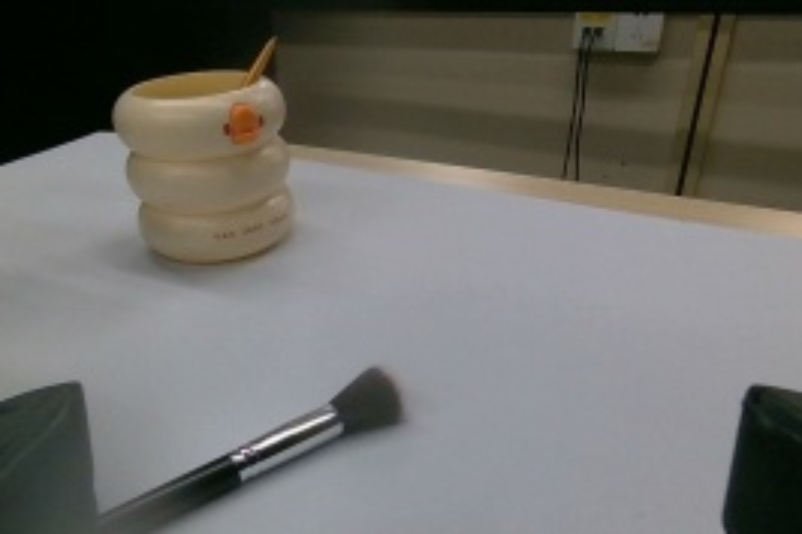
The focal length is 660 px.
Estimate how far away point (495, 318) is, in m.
0.335
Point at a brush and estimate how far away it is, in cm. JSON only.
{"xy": [366, 408], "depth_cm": 26.4}
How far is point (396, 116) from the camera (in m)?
1.664
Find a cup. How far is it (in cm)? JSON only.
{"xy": [197, 122], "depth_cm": 35.7}
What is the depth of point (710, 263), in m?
0.369
